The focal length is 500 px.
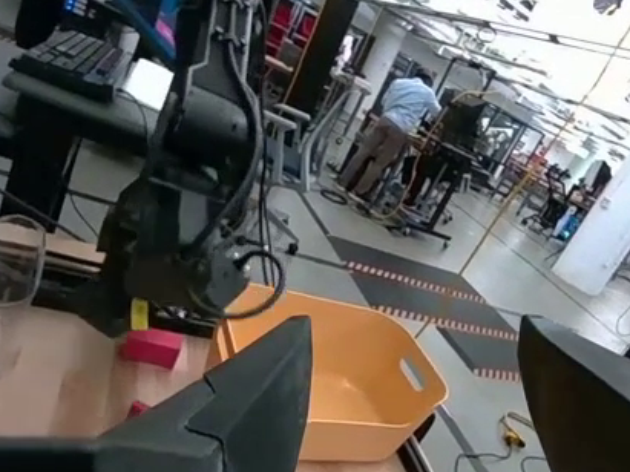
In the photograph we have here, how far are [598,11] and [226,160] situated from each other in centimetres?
543.7

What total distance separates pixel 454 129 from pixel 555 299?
2.115 meters

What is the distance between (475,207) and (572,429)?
6.148 m

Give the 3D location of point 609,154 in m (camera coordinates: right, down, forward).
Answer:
(3.164, -0.886, 5.056)

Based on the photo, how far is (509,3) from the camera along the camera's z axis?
16.781 feet

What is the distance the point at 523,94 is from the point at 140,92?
206.39 inches

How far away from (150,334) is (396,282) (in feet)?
11.055

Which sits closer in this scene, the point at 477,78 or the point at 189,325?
the point at 189,325

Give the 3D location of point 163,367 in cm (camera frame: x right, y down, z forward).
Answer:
(-18.0, 15.8, 61.3)

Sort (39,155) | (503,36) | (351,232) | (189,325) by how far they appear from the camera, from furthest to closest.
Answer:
(503,36) > (351,232) > (39,155) > (189,325)

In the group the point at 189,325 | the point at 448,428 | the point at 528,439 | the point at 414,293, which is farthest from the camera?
the point at 414,293

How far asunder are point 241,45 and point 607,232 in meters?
5.307

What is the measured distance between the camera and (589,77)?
16.039 ft

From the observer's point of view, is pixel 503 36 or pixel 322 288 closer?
pixel 322 288

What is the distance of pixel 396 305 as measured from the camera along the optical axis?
3454 mm

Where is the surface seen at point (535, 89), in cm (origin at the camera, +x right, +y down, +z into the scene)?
(243.8, -161.7, 530.4)

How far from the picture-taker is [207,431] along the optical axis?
6.2 centimetres

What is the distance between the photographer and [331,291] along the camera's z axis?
3.193 m

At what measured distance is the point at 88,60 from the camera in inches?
40.38

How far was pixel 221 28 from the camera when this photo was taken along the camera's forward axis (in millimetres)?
463

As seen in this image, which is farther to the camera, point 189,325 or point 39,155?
point 39,155

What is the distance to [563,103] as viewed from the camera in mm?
5184

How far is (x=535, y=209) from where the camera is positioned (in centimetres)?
567.4
